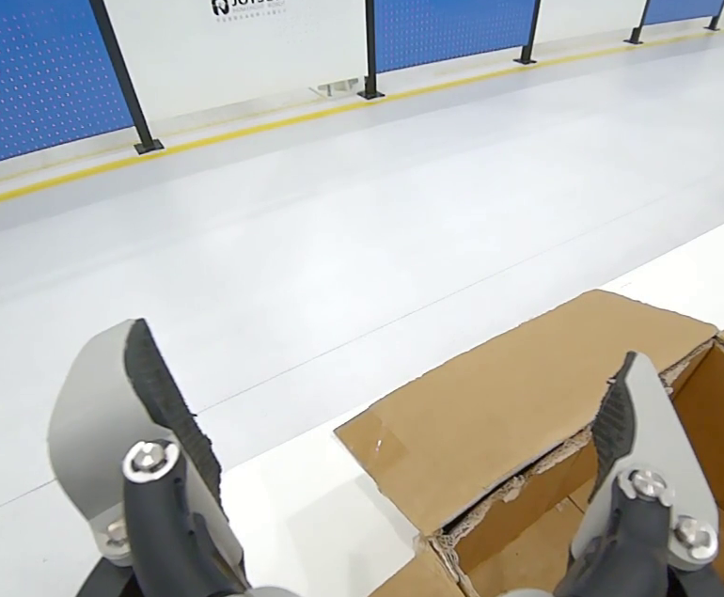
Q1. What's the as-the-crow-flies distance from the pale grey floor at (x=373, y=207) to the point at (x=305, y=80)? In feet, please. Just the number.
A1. 3.9

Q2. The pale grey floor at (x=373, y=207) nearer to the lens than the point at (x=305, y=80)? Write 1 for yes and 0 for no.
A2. 1

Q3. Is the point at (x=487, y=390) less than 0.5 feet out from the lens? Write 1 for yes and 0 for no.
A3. 0

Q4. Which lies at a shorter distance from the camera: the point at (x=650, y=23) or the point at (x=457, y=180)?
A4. point at (x=457, y=180)

